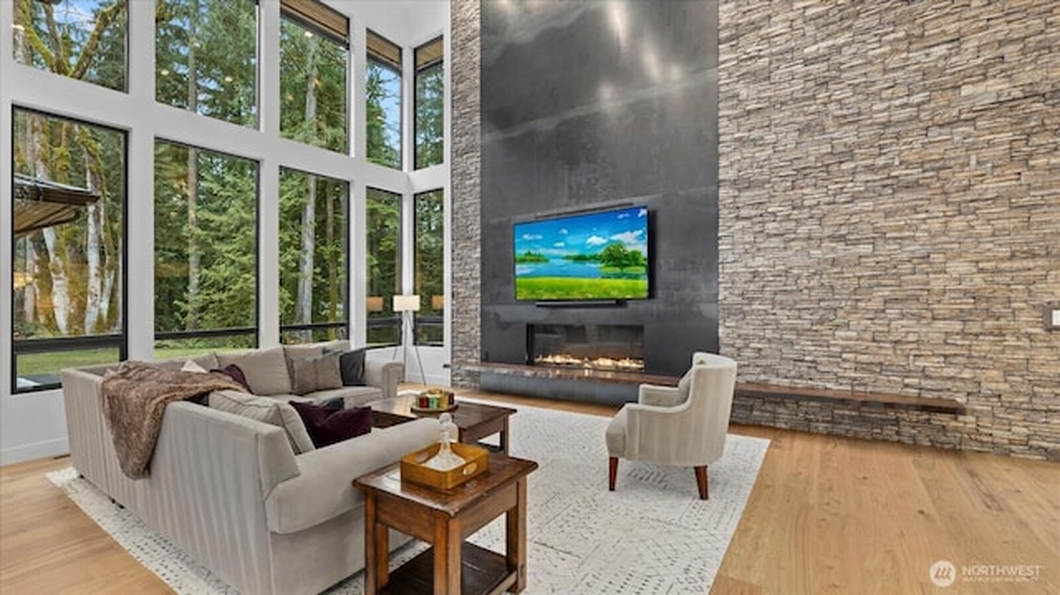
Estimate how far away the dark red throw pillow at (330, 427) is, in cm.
225.4
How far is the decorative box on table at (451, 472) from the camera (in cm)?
189.7
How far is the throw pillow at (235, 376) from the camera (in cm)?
385.4
